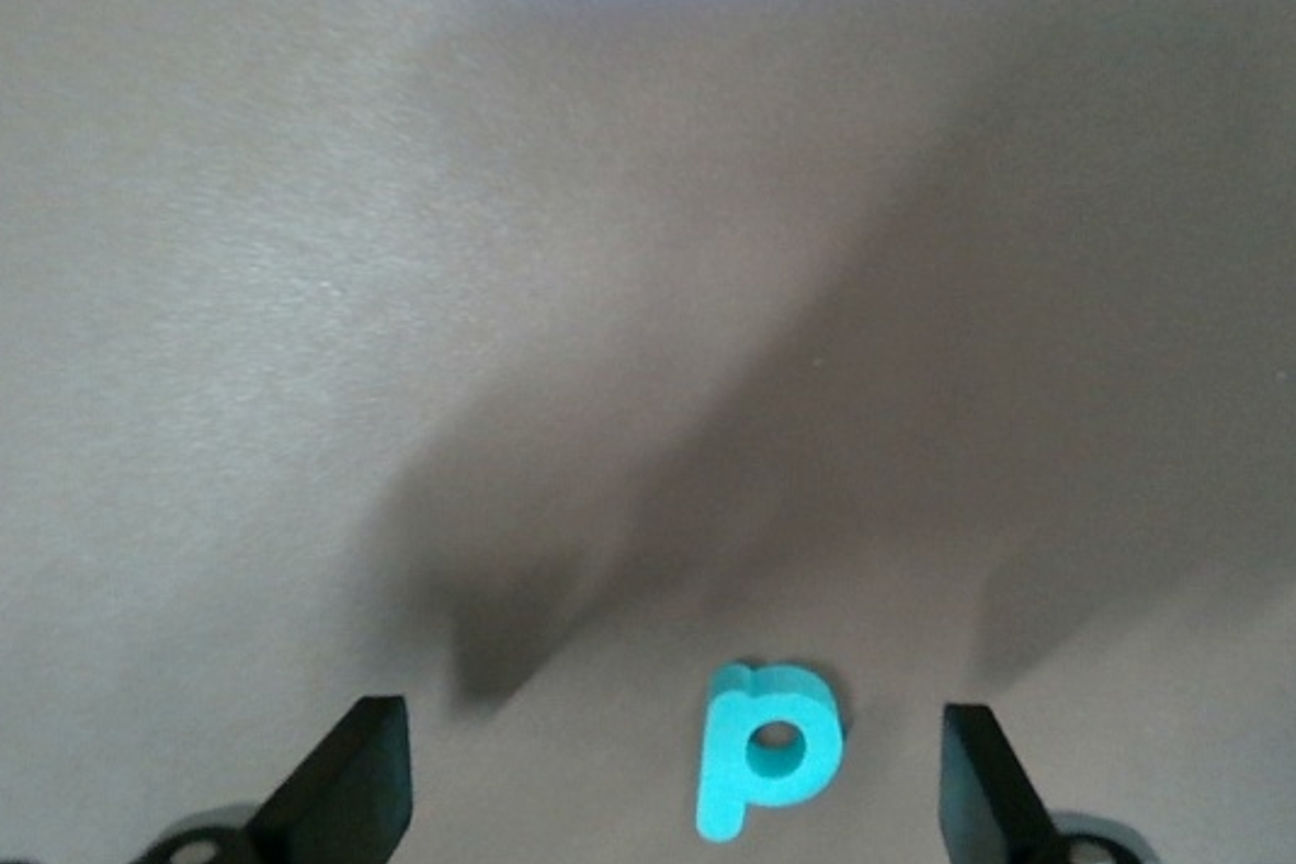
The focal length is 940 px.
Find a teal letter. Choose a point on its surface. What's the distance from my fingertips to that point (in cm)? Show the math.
Where the fingertips would meet: at (684, 726), depth ~ 16.4 cm
Teal letter: at (743, 770), depth ~ 16.4 cm
Forward = object depth - fingertip depth = 16.4 - 16.4 = 0.0 cm
Right of the fingertips ~ 1.0 cm
Down from the fingertips ~ 0.8 cm
Straight-line distance = sqrt(forward**2 + right**2 + down**2) = sqrt(0.0**2 + 1.0**2 + 0.8**2) = 1.3 cm
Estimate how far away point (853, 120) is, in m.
0.144
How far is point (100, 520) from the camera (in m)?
0.155
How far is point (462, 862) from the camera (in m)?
0.176
